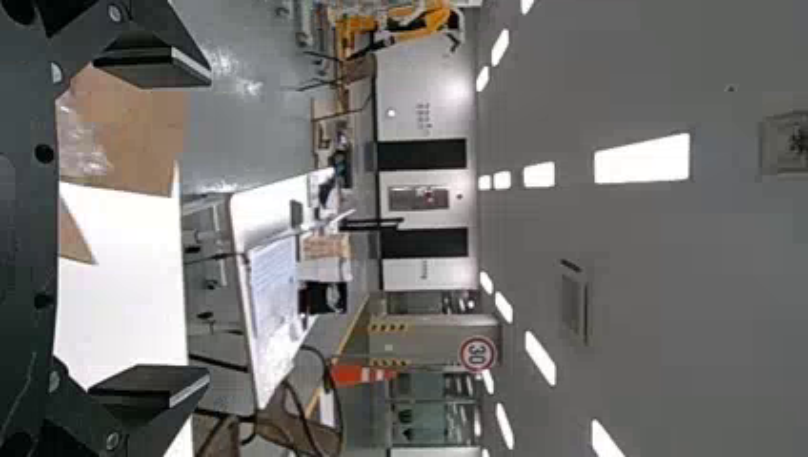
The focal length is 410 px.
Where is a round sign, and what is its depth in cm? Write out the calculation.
Location: (479, 349)
Endpoints: (461, 362), (495, 345)
Size in the image = √((495 - 461)² + (362 - 345)²) = 38 px
True size ≈ 45.3 cm
Distance = focal length × true size / size in the image = 410 × 45.3 / 38 = 488.8 cm
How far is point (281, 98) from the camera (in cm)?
356.0
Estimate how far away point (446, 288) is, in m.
9.752
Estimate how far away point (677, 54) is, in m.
2.451
